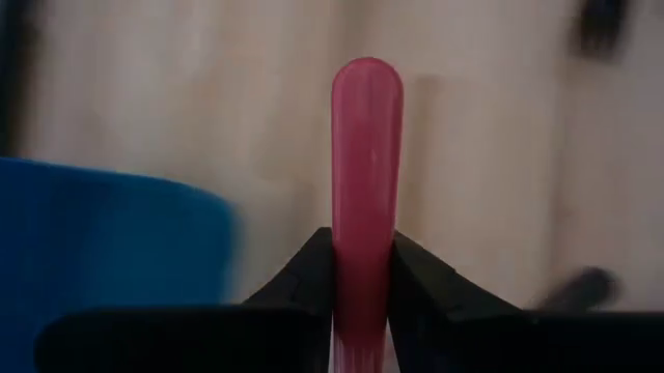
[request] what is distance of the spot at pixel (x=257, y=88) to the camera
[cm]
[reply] 23.2 cm
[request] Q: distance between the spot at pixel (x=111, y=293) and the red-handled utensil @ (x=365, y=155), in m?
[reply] 0.249 m
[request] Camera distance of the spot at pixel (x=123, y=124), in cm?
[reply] 25.2 cm
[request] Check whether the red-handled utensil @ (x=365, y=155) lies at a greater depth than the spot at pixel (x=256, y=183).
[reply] no
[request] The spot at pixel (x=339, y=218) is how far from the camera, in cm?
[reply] 8.5 cm
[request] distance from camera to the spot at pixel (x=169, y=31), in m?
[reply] 0.250 m
